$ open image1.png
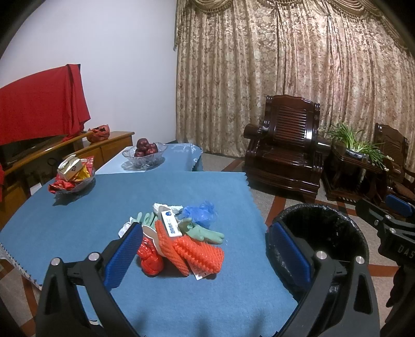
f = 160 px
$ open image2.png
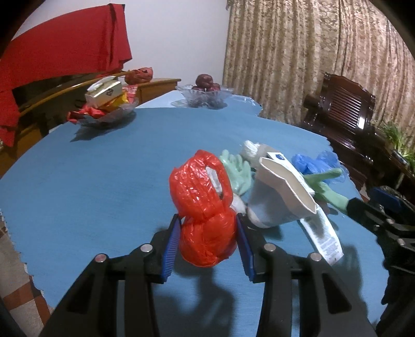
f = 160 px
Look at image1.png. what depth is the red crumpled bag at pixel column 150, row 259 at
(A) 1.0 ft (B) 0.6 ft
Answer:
A
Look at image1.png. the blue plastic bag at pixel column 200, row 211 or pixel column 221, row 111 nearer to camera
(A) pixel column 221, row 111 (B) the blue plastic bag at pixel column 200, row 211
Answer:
B
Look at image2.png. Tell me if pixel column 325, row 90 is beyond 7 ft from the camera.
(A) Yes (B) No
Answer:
B
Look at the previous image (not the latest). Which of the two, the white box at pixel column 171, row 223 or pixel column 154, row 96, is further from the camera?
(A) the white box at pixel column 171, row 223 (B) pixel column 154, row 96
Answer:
B
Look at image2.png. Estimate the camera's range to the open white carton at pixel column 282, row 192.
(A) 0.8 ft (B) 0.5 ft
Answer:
B
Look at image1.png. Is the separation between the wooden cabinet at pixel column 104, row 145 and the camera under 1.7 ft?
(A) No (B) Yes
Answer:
A
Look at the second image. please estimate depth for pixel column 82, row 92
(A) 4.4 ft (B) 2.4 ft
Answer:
B
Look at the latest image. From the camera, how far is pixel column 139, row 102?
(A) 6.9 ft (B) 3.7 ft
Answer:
B
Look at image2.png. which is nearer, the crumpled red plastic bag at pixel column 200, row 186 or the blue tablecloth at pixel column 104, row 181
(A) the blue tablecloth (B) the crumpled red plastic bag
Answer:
B
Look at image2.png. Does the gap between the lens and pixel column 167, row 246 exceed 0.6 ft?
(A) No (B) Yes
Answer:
A
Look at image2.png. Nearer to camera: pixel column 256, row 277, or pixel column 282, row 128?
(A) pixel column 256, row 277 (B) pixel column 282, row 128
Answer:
A
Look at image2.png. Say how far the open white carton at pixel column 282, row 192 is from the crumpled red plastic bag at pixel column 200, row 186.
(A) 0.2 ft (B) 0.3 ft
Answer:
B
